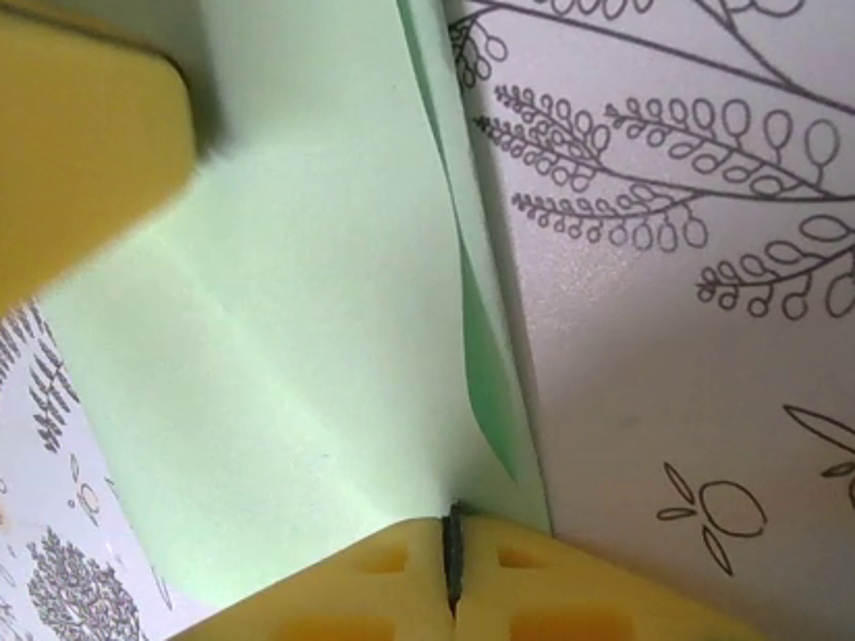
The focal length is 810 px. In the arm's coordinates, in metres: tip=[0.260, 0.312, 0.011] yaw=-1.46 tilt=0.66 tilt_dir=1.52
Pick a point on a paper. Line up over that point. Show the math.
Paper: at (295, 231)
Where the gripper would land: (464, 549)
Error right in the image ≈ -0.023 m
Error up in the image ≈ 0.035 m
Image right, in the arm's axes = (cos(yaw), sin(yaw)) = (cos(-1.46), sin(-1.46)) = (0.111, -0.994)
Image up, in the arm's axes = (-sin(yaw), cos(yaw)) = (0.994, 0.111)
Move = error right · image right + error up · image up = -0.023 · (0.111, -0.994) + 0.035 · (0.994, 0.111) = (0.032, 0.027) m
New position = tip + move = (0.260, 0.312) + (0.032, 0.027) = (0.292, 0.339) m
Distance to move = √(0.032² + 0.027²) = 0.042 m
Lined up to begin with (within 0.02 m)? 0.042 ≥ 0.02, so no
